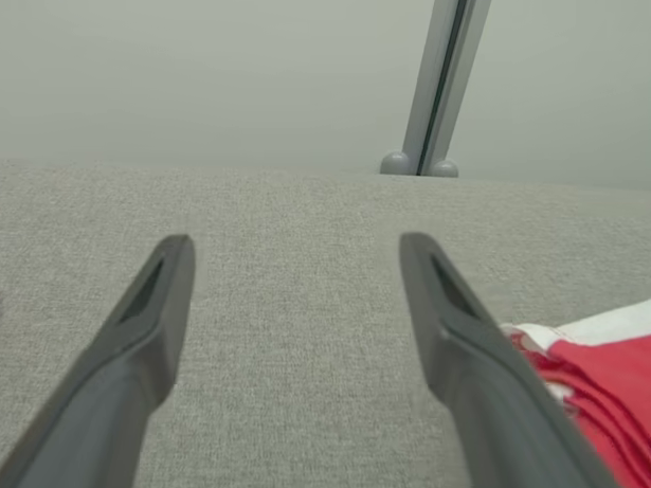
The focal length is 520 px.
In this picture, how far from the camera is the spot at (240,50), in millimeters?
about 627 millimeters
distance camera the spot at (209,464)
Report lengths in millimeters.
about 187 millimeters
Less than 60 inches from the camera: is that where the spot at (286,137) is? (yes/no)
yes
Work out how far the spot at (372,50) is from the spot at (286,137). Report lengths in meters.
about 0.161 meters
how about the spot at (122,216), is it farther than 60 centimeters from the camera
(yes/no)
no
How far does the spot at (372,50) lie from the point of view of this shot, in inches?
about 25.3 inches
